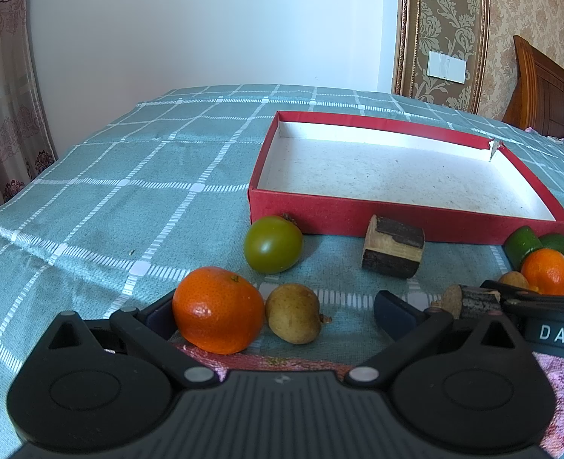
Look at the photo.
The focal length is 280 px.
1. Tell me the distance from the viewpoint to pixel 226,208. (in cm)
22.4
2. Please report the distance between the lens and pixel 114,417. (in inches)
1.6
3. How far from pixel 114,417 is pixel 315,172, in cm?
25.0
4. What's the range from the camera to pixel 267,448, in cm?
3.9
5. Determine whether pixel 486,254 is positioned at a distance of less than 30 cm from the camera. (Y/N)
Y
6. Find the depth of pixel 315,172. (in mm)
263
